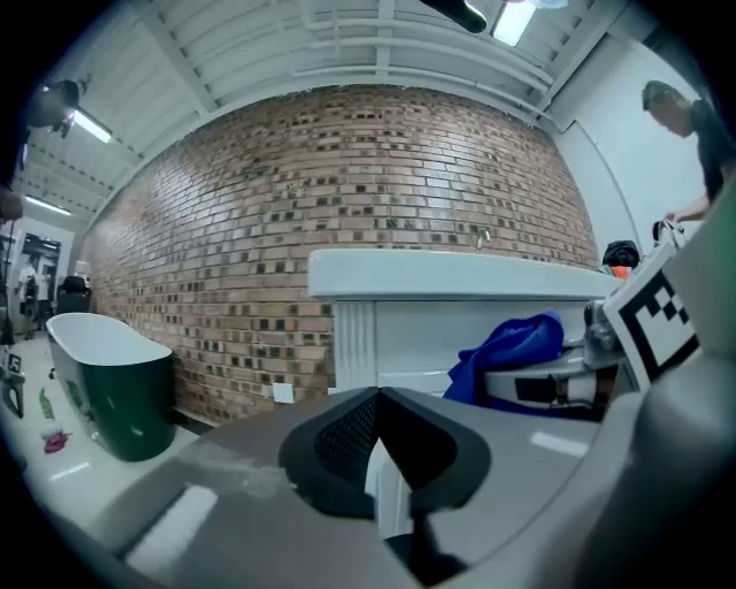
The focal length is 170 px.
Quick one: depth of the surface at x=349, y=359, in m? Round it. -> 0.21 m
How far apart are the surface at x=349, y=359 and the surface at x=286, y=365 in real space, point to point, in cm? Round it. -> 59 cm
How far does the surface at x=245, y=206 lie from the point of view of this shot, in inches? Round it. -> 27 in
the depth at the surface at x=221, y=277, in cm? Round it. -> 67 cm
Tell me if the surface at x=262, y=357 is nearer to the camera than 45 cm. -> No
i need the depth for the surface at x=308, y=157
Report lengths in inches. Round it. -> 28 in
